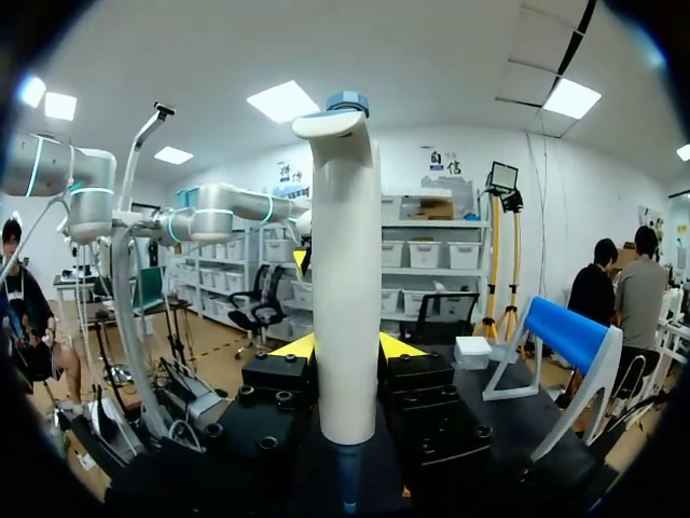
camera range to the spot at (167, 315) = 46 inches.
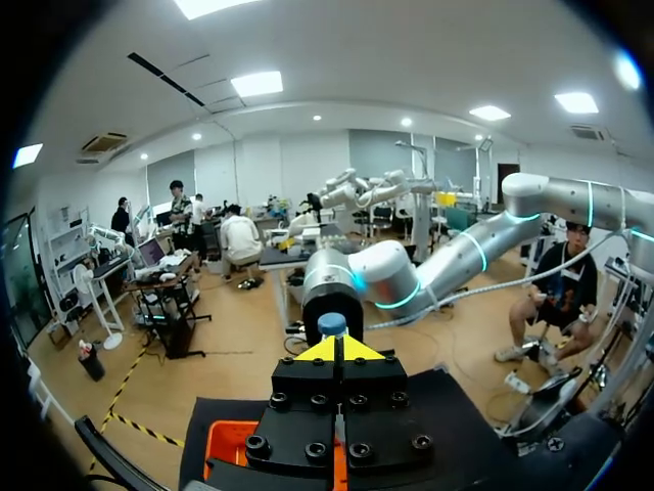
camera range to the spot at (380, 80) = 83 inches.
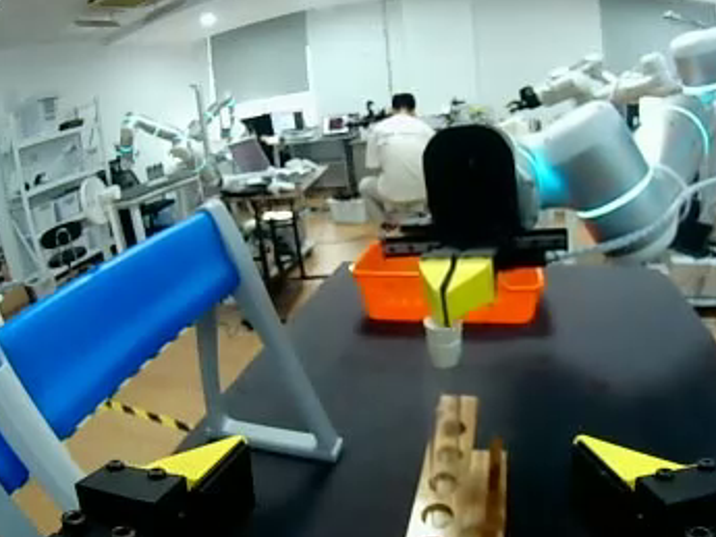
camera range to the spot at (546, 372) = 20 inches.
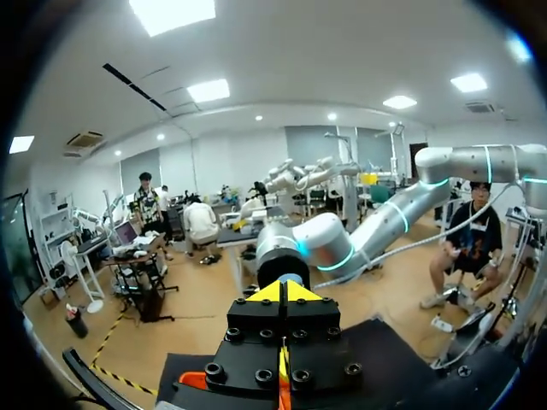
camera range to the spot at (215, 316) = 58 inches.
